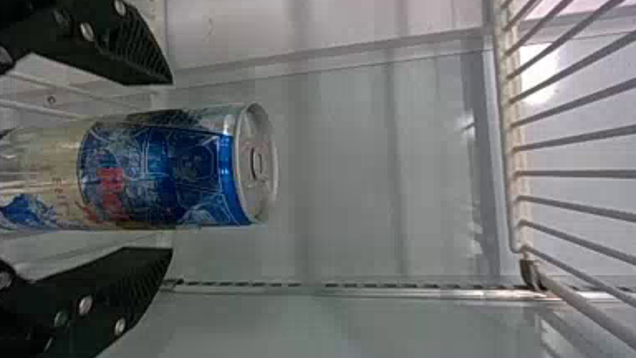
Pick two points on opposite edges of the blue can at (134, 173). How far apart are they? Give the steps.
Actual size ≈ 4.7 cm
Edge pixels: (131, 114), (137, 228)
Size in pixels = √((137 - 131)² + (228 - 114)²) = 114 px
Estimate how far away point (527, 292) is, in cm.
22.9
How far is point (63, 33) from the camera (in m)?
0.114
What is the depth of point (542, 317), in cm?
20.2
